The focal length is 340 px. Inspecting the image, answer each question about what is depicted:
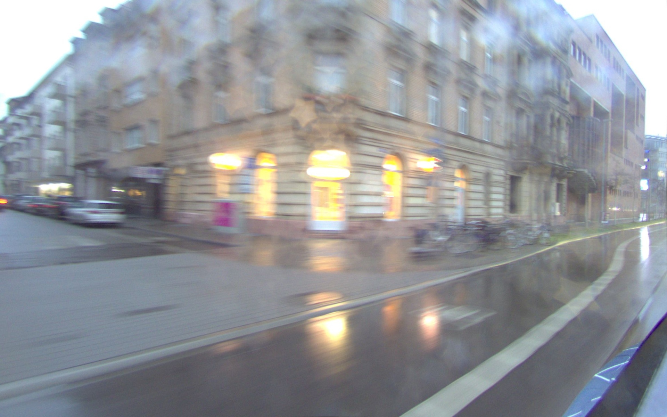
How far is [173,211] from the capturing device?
21629 millimetres

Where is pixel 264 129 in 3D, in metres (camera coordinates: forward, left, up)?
(15.16, 2.84, 3.16)

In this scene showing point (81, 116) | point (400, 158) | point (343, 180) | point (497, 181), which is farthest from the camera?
point (81, 116)

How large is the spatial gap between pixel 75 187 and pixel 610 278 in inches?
1699

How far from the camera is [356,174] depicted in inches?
554

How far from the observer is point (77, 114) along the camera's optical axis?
33.5m

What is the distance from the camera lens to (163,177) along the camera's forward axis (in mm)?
21999

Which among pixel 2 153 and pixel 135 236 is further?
pixel 2 153

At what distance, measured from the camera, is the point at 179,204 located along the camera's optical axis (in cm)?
2096

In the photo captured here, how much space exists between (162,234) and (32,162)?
48129 millimetres

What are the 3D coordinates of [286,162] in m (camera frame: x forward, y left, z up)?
(14.44, 1.78, 1.68)

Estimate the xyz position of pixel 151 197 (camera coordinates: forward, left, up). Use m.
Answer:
(23.80, 12.27, 0.43)

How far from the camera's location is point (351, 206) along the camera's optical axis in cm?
1407

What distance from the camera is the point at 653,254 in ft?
37.9

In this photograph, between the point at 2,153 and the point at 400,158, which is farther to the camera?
the point at 2,153

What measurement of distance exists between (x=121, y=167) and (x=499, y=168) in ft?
90.0

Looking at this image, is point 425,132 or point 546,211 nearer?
point 425,132

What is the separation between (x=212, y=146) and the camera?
18215 millimetres

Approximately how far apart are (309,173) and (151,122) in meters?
15.3

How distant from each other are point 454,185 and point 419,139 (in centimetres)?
386

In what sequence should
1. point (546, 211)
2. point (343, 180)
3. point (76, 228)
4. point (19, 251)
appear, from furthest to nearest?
1. point (546, 211)
2. point (76, 228)
3. point (343, 180)
4. point (19, 251)

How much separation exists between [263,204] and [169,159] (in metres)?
8.80

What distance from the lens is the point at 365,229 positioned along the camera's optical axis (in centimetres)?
1410
